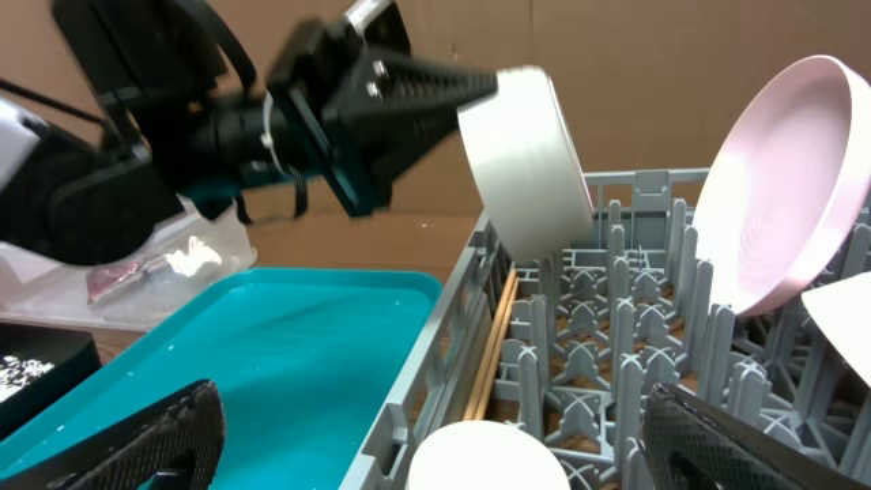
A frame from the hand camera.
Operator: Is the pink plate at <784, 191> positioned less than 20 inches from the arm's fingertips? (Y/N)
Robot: Y
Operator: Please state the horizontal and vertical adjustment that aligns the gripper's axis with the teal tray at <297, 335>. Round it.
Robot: left: 14 centimeters, down: 20 centimeters
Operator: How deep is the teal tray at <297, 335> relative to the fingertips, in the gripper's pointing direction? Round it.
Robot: approx. 29 centimeters
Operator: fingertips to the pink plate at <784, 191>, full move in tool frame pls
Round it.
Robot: right: 25 centimeters, down: 2 centimeters, forward: 22 centimeters
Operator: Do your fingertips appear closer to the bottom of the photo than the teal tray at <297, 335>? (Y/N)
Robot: Y
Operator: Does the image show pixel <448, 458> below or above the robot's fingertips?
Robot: below
